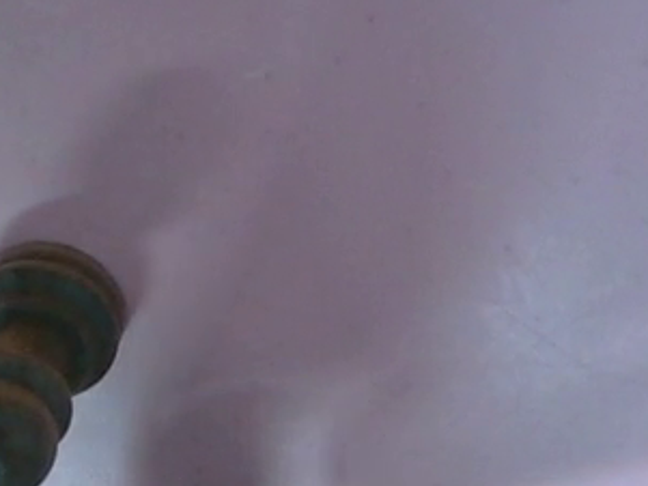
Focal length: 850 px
Q1. how about the surface at column 382, row 41, is it farther than 0.04 meters from the camera
Answer yes or no.
A1. Yes

Q2. Now find how far the surface at column 113, row 299 is from the surface at column 145, row 437. Answer in metres. No need to be exact.
A2. About 0.02 meters

Q3. So how far is the surface at column 128, row 452 from the surface at column 347, row 192 (metres)? No need to be exact.
A3. About 0.04 meters

Q4. How far is the surface at column 382, row 41 from the surface at column 556, row 153 (metres)? No need to be exact.
A4. About 0.02 meters

